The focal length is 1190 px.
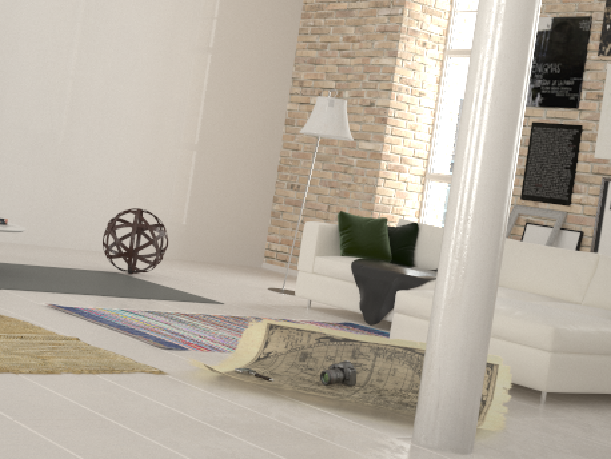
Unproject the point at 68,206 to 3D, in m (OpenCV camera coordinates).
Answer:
(-2.29, -0.22, 11.34)

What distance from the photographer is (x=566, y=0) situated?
10317mm

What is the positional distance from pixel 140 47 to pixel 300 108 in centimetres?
202

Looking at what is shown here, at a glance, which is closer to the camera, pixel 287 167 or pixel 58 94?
pixel 58 94

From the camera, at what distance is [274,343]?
622cm

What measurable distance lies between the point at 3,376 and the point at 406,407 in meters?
1.86

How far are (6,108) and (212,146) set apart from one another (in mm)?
2414

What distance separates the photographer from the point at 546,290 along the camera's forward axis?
27.9 ft

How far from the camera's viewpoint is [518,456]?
4.84 m

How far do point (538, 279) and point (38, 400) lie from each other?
4.98m

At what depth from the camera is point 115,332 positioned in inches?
250

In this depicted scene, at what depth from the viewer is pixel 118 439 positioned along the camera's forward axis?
13.0ft

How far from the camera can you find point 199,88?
12170 mm

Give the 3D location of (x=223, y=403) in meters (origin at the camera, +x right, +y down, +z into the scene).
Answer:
(-0.34, 0.71, 4.89)

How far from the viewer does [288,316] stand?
336 inches

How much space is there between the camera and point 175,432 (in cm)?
420

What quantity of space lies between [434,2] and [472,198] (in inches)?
304

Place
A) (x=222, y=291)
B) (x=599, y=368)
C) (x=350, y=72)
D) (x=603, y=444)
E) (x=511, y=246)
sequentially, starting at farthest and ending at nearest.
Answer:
(x=350, y=72)
(x=222, y=291)
(x=511, y=246)
(x=599, y=368)
(x=603, y=444)

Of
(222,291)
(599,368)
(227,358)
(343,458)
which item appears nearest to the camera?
(343,458)

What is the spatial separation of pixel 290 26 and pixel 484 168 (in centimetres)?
848

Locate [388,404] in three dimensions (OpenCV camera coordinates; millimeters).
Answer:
(371, 792, 5490)

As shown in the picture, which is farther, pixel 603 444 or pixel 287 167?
pixel 287 167

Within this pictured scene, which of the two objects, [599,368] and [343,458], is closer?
[343,458]
